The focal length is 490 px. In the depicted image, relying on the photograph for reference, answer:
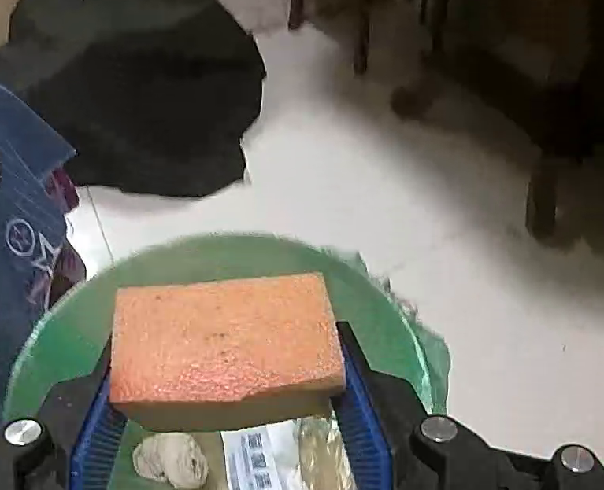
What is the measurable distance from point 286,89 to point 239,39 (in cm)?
20.4

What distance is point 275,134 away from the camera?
1217 mm

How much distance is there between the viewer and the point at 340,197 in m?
1.06

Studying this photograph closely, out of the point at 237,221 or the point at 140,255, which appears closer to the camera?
the point at 140,255

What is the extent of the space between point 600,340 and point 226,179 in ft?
2.86

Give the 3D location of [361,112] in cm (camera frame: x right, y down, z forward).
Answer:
(16.9, -36.0, 128.4)

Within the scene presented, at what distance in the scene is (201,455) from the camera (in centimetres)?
35.5

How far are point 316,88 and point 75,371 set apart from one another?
122.5cm

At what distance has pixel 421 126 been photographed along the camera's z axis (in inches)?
48.74

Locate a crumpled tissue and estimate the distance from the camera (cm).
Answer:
(171, 460), 33.8 cm

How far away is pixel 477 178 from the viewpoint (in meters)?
1.10

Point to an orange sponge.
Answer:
(224, 340)

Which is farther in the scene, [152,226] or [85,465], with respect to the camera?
[152,226]

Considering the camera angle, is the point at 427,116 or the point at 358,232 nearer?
the point at 358,232

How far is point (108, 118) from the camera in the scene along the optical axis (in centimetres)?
101.5

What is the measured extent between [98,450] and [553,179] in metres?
1.03

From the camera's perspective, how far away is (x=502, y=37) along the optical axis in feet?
3.36

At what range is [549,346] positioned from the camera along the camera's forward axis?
2.612 feet

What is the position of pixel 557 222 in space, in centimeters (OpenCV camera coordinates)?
(58.9, -4.6, 100.0)

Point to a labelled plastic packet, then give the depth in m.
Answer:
(268, 474), 0.313 m
